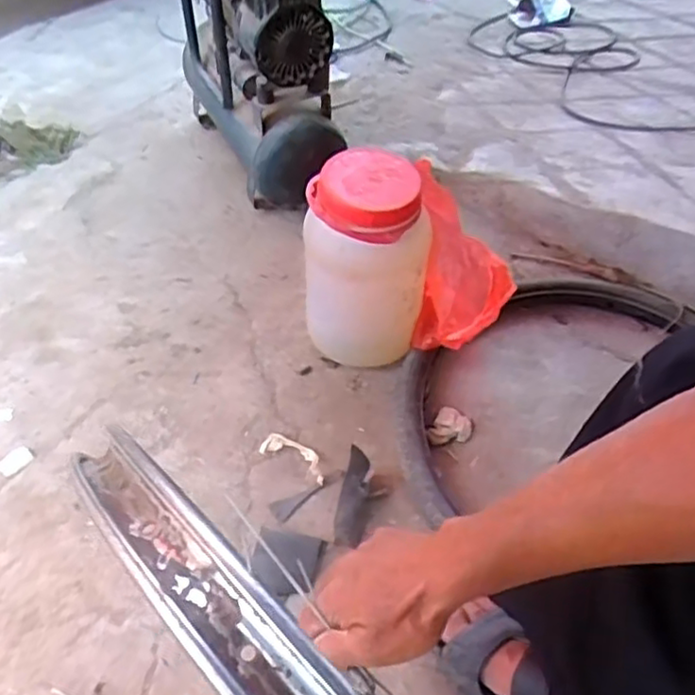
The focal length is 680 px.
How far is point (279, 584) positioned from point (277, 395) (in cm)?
28.7

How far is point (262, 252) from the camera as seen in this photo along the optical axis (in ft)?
3.790

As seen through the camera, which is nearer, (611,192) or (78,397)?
(78,397)

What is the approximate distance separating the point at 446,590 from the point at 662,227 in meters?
0.855

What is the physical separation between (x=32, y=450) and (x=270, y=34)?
27.44 inches

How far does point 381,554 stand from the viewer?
47.9 centimetres

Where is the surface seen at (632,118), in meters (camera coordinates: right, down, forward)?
(0.555, -0.447, 1.332)

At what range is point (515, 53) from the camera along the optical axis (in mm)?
1619

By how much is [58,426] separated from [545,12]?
1598 millimetres

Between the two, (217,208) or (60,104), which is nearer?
(217,208)

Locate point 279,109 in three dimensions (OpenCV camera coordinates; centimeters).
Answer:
(-11.1, -39.1, 111.9)

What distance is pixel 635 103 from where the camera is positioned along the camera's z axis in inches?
55.39

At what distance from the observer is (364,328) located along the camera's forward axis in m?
0.955

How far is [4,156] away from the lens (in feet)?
5.140

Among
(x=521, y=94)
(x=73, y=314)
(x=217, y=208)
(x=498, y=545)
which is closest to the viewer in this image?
(x=498, y=545)

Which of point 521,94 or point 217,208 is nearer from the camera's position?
point 217,208

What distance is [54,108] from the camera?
1535 mm

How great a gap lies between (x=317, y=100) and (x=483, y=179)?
1.119 ft

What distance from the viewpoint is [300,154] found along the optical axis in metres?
1.150

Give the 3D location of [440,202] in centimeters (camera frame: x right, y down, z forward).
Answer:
(12.3, -19.2, 90.2)

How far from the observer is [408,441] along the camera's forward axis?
87.7 cm

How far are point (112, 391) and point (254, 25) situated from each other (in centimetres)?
57.5

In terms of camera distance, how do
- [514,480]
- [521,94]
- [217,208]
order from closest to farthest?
[514,480] < [217,208] < [521,94]
